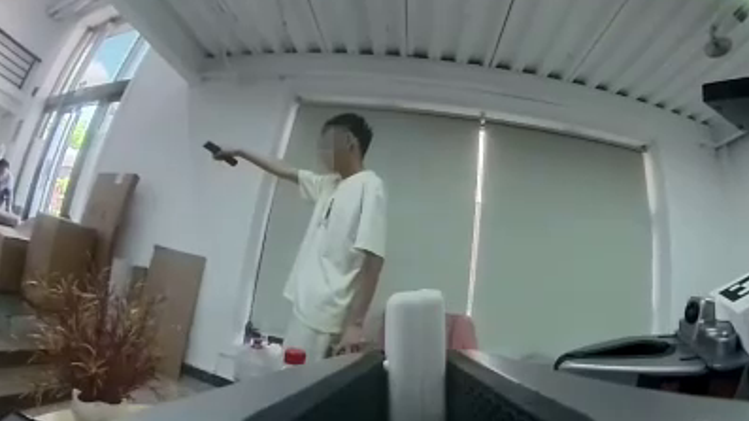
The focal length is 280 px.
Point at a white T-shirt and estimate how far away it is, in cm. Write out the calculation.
Pixel: (346, 229)
Edges: (327, 331), (345, 181)
Span in the image = √((345 − 327)² + (331 − 181)²) = 151 px
Real span ≈ 61.1 cm
Distance from the camera = focal length × real span / span in the image = 280 × 61.1 / 151 = 113.3 cm
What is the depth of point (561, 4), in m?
1.531
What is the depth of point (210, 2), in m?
1.683
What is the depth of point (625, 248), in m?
2.218
